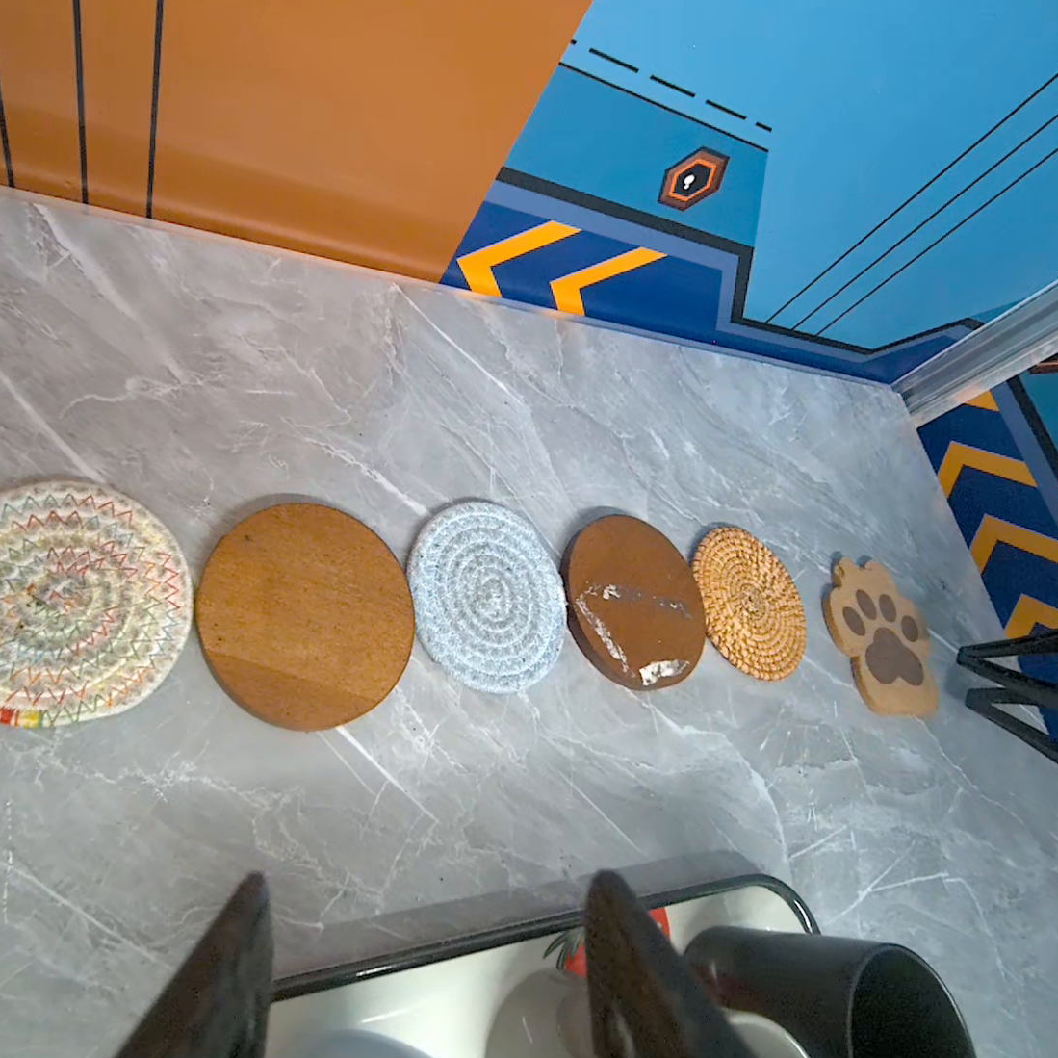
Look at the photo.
Input: Could you tell me the width of the wooden disc near <305, 623>?
(A) 9.8 in
(B) 4.2 in
(C) 6.4 in
(D) 2.7 in
Output: B
Input: Which is closer to the camera if you compare the beige woven round near <748, 591> and the grey woven round near <485, 575>?
(A) the beige woven round
(B) the grey woven round
Output: B
